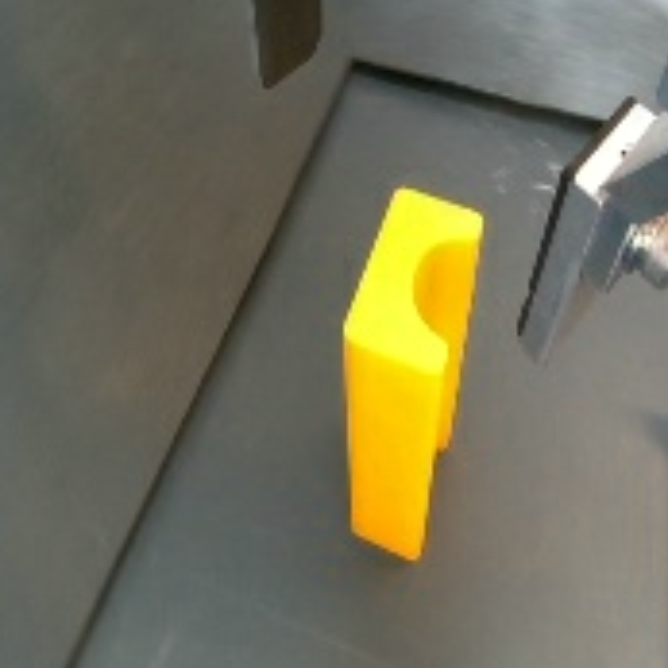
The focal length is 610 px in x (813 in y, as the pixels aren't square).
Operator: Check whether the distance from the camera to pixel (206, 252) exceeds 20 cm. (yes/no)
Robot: yes
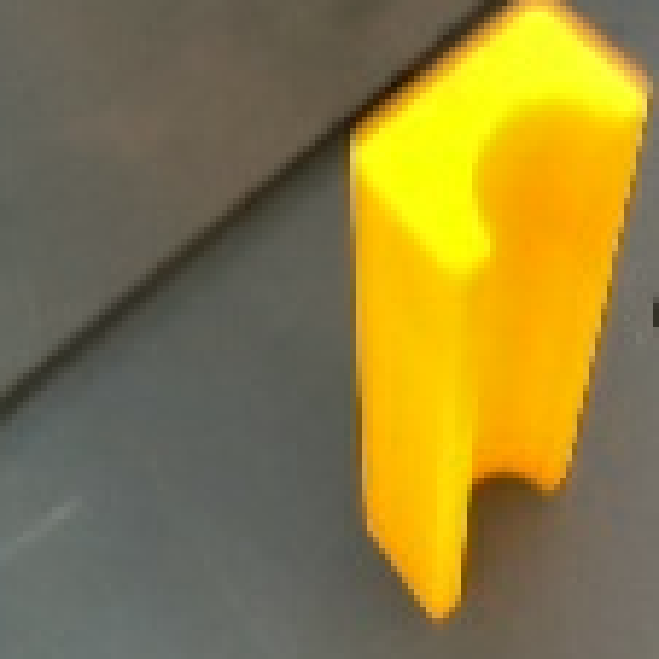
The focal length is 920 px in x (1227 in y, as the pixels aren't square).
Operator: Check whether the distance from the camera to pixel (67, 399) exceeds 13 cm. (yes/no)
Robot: yes
